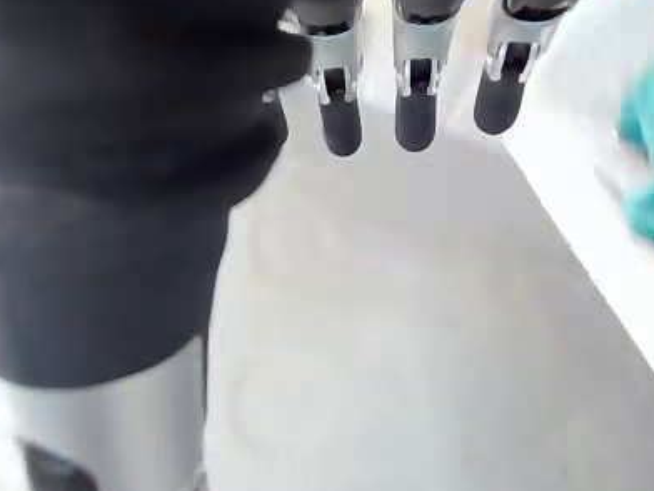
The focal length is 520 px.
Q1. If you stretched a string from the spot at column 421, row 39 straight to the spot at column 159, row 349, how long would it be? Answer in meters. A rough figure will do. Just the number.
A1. 0.12

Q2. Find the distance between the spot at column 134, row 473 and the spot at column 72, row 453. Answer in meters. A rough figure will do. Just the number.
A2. 0.01

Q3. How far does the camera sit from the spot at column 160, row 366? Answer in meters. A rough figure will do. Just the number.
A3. 0.07

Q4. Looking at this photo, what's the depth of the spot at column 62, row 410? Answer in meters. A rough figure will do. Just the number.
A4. 0.07

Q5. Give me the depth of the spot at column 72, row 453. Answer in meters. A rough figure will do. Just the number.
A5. 0.07

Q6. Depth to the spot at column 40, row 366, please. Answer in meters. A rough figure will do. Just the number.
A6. 0.06

